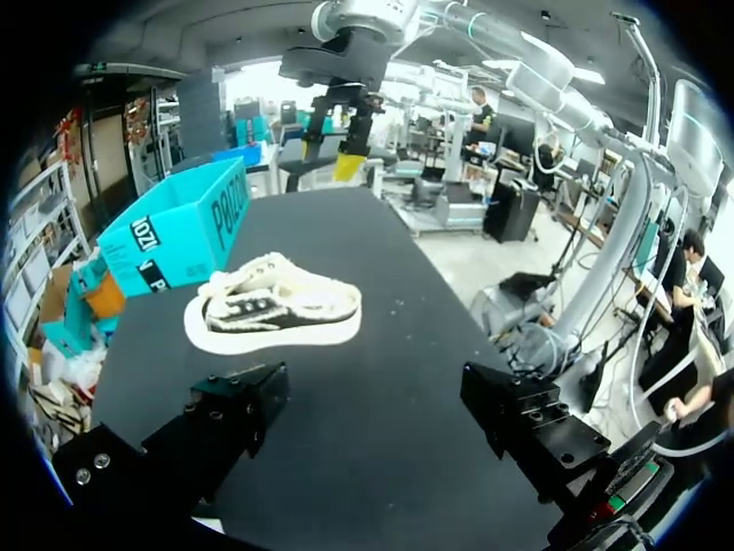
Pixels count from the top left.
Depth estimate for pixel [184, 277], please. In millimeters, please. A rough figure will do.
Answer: 363 mm.
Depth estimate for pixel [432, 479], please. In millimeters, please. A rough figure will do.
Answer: 184 mm.
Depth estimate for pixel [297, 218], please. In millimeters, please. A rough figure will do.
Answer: 589 mm.
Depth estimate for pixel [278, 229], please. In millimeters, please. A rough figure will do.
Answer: 544 mm.
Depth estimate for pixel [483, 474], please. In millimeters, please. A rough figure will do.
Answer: 182 mm.
